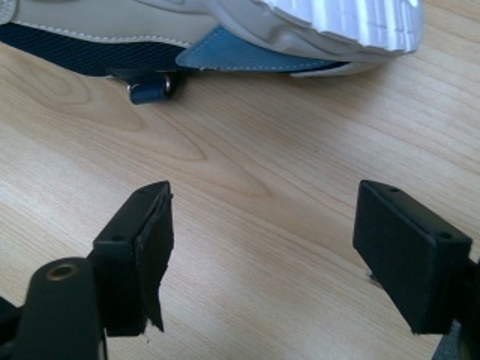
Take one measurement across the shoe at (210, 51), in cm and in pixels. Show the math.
Physical size: about 15.8 cm
Opposite edges: (27, 51), (413, 51)
Apparent size = 413 - 27 = 386 px
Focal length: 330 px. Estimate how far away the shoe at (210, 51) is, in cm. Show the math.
Depth = focal length * physical size / apparent size = 330 * 15.8 / 386 = 13.5 cm
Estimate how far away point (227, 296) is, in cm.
16.3
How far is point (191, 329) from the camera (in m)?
0.163
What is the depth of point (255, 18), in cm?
10.5
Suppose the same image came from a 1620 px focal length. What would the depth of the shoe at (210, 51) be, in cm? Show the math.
Depth = focal length * physical size / apparent size = 1620 * 15.8 / 386 = 66.3 cm
